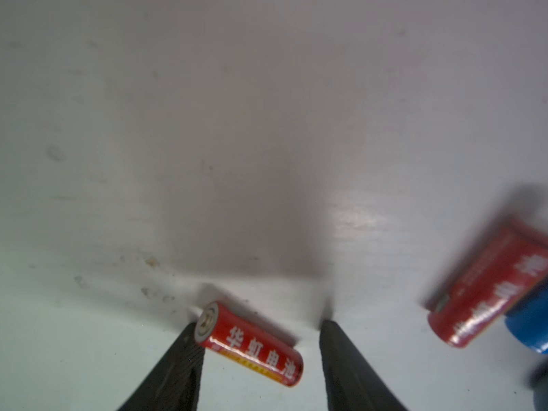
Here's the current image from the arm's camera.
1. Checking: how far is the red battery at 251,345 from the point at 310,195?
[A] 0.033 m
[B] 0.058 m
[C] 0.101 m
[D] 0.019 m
B
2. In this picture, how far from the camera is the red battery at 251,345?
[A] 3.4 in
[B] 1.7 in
A
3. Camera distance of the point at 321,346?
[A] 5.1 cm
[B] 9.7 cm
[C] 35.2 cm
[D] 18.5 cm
B
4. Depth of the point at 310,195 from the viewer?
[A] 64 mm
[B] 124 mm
A
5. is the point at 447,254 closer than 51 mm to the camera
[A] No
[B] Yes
A
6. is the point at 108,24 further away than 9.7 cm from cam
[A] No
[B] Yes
A
